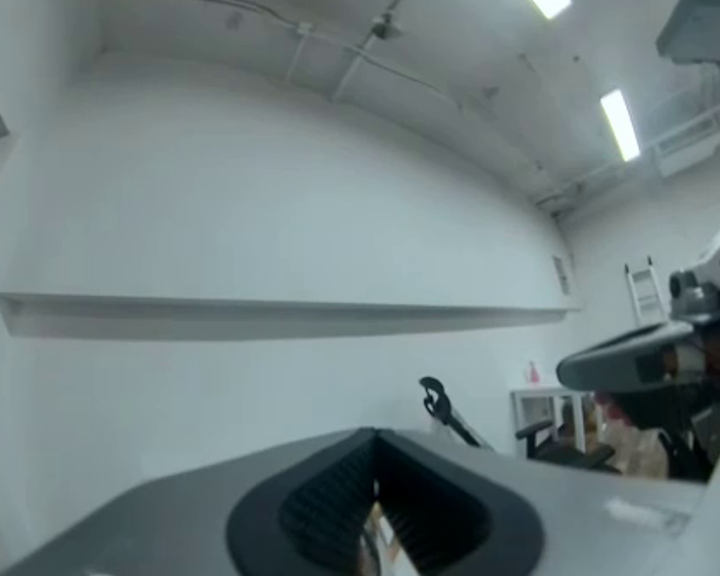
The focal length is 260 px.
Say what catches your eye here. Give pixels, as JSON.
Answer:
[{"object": "electric kettle", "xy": [378, 559]}]

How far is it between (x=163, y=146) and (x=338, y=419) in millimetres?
1414

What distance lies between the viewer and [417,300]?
1325 mm

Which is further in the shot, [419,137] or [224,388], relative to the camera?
[419,137]

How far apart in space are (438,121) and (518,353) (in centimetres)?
196.7

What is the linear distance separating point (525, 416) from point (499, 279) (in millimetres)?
1096

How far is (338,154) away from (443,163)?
100.0cm

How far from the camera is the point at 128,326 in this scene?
78.0 centimetres

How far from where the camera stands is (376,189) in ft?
4.71

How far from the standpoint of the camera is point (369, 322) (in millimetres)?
1298

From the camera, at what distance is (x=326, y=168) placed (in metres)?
1.30

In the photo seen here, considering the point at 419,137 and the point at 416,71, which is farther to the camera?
the point at 419,137

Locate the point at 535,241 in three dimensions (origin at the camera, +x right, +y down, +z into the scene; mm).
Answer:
(1886, -528, 2476)

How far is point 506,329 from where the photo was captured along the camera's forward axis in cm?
189.2

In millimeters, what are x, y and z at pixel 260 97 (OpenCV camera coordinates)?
(-555, -1064, 1241)

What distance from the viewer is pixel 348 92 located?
5.067ft

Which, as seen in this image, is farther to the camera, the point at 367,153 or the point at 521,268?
the point at 521,268

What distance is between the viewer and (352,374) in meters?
1.17
